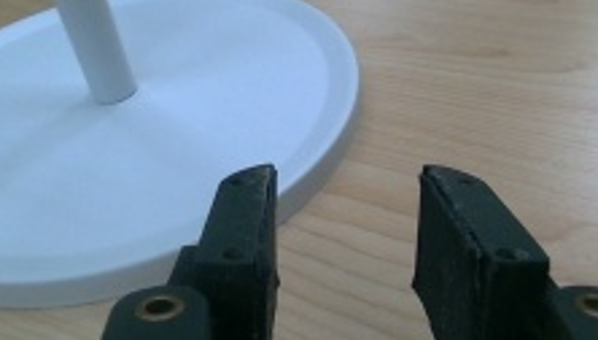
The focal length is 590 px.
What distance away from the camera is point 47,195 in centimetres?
20.9

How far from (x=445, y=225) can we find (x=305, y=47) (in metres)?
0.19

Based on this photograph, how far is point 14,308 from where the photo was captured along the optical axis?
183mm

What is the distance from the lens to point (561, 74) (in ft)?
0.82

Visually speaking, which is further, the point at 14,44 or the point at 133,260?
the point at 14,44

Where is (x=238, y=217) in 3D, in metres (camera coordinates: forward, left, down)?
(0.087, 0.009, 0.007)

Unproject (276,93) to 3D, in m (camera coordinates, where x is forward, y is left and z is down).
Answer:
(0.243, 0.009, -0.031)

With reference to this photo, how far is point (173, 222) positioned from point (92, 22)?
9.0 cm

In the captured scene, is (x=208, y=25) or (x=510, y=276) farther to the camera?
(x=208, y=25)

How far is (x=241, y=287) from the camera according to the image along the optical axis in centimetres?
7.4

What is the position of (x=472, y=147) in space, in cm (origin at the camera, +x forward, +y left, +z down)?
(22.0, -6.6, -0.8)

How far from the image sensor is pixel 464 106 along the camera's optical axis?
0.783 feet

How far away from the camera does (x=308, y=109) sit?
0.761 feet

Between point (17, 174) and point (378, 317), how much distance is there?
145 millimetres

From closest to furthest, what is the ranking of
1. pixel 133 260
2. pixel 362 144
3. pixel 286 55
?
pixel 133 260 < pixel 362 144 < pixel 286 55

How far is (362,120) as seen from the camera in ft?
0.79

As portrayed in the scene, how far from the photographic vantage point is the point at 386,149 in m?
0.22

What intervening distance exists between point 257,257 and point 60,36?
0.26 meters

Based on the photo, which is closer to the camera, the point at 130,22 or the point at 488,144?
the point at 488,144

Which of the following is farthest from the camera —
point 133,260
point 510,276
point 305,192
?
point 305,192

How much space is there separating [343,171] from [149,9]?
0.16 m

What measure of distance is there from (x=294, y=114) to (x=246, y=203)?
0.14 m

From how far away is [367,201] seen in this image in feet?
0.67
